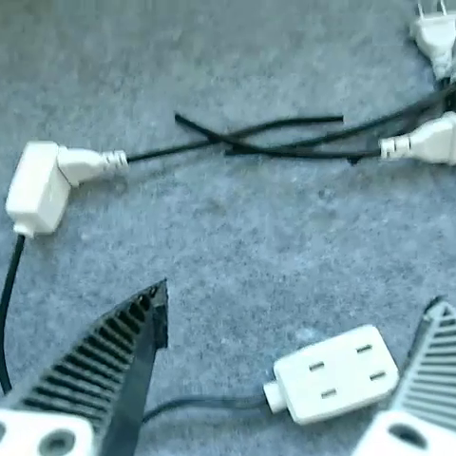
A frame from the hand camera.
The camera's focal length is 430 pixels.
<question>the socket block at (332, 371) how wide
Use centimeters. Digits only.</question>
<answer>3.0</answer>
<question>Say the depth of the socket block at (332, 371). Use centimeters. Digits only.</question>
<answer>18.1</answer>
